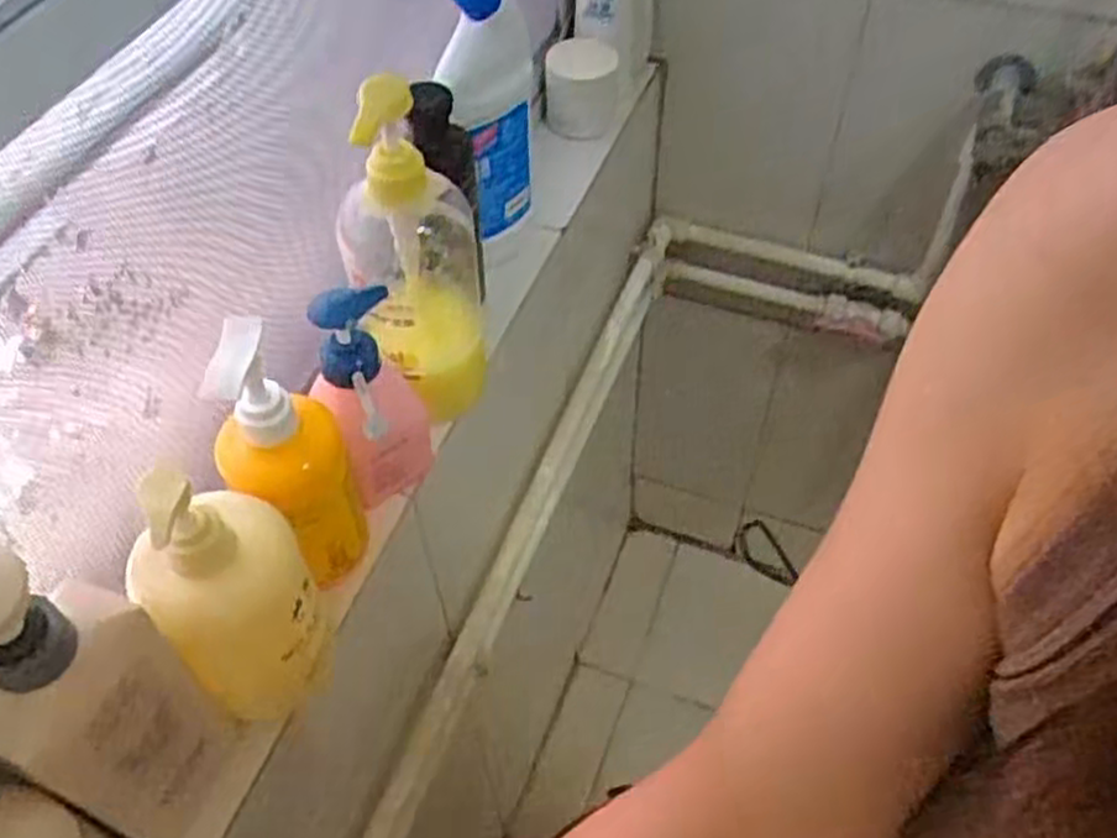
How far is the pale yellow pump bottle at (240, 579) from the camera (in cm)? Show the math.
Opposite edges: (142, 477), (315, 685)
True size ≈ 14.4 cm
Size in the image = √((315 − 142)² + (685 − 477)²) = 271 px
Focal length ≈ 920 px
Distance = focal length × true size / size in the image = 920 × 14.4 / 271 = 48.9 cm
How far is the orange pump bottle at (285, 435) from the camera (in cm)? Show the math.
Opposite edges: (212, 358), (363, 557)
True size ≈ 14.2 cm
Size in the image = √((363 − 212)² + (557 − 358)²) = 250 px
Distance = focal length × true size / size in the image = 920 × 14.2 / 250 = 52.3 cm
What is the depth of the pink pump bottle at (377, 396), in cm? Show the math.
Opposite edges: (331, 288), (397, 494)
True size ≈ 14.2 cm
Size in the image = √((397 − 331)² + (494 − 288)²) = 216 px
Distance = focal length × true size / size in the image = 920 × 14.2 / 216 = 60.5 cm
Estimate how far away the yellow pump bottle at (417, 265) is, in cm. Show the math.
Opposite edges: (387, 72), (432, 421)
True size ≈ 22.8 cm
Size in the image = √((432 − 387)² + (421 − 72)²) = 352 px
Distance = focal length × true size / size in the image = 920 × 22.8 / 352 = 59.6 cm
